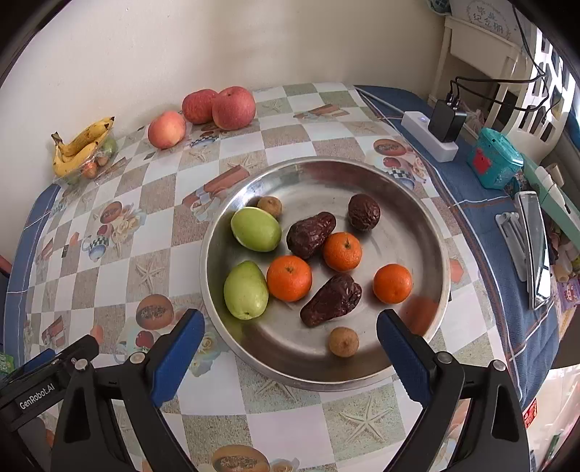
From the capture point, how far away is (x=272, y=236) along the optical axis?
0.196 meters

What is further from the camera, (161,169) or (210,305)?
(161,169)

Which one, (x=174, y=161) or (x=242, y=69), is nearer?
(x=174, y=161)

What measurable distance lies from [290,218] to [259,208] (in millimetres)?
44

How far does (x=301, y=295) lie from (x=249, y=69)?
0.461m

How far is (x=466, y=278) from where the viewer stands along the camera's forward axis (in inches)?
7.36

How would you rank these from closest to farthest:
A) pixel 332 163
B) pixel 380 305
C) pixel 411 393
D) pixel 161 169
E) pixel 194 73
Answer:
pixel 411 393, pixel 380 305, pixel 332 163, pixel 161 169, pixel 194 73

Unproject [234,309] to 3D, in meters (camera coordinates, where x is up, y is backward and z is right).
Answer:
(-0.047, -0.164, -0.042)

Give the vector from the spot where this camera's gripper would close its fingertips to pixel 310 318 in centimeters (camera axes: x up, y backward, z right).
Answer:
(-1.9, -4.2, 1.6)

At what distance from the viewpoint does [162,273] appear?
0.215m

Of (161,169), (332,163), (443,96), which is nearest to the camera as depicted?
(332,163)

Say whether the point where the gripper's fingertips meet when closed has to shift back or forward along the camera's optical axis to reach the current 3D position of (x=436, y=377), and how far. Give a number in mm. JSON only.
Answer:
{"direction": "back", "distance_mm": 73}

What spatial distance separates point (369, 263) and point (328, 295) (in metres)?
0.066

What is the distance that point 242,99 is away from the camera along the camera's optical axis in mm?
282

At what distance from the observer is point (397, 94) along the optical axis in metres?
0.389

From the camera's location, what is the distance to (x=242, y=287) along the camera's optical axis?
0.168m

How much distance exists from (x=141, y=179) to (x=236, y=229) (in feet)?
0.727

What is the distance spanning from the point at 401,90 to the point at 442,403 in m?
0.628

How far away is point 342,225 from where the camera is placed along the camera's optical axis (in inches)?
9.00

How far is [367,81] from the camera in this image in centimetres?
40.0

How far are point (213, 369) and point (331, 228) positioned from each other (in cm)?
16.9

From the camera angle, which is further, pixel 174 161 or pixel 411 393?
pixel 174 161

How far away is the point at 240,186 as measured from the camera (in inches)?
8.62

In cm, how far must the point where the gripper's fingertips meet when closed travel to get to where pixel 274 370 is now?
5.0

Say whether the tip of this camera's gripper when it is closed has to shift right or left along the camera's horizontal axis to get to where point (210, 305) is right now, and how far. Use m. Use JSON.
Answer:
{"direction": "left", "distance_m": 0.063}

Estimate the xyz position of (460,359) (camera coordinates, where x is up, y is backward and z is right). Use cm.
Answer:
(-10.9, -15.1, 17.0)

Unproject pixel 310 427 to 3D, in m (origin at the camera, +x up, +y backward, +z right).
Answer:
(-0.146, -0.140, 0.018)
